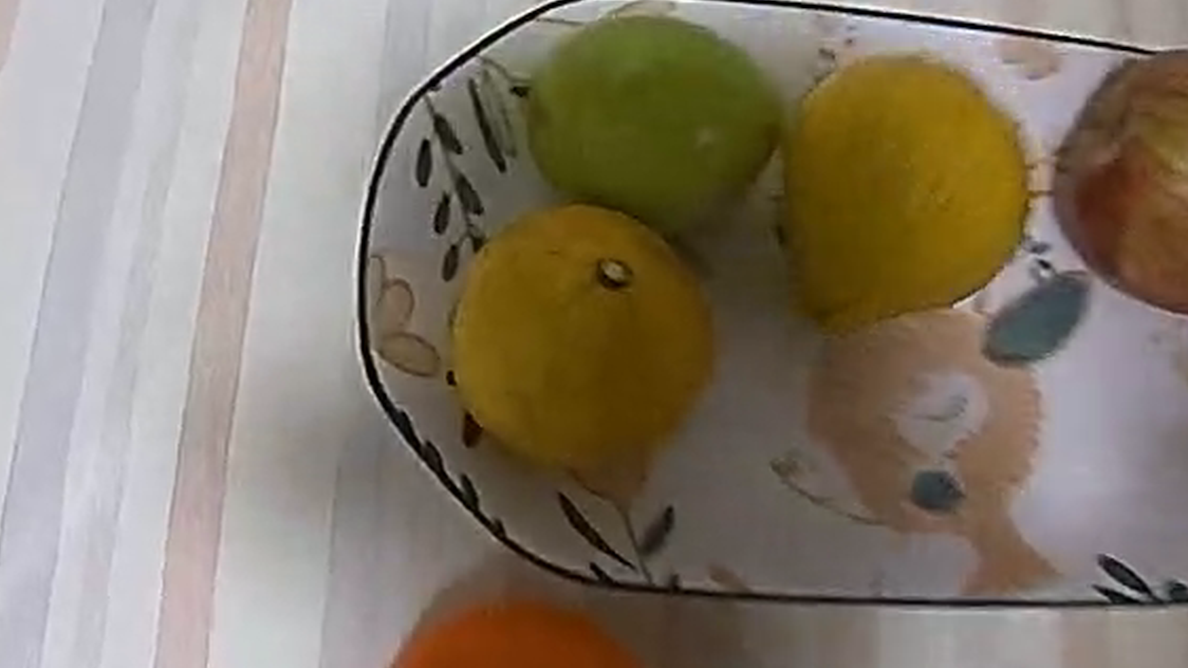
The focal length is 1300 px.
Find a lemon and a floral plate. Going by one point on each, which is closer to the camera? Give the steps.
Lemon: pixel (907, 178), depth ≈ 28.4 cm
Floral plate: pixel (1049, 436), depth ≈ 31.3 cm
Depths: 28.4 < 31.3
Closer to the camera: lemon
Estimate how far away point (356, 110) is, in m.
0.355
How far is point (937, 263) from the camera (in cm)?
28.8
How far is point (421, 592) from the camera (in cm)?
30.8
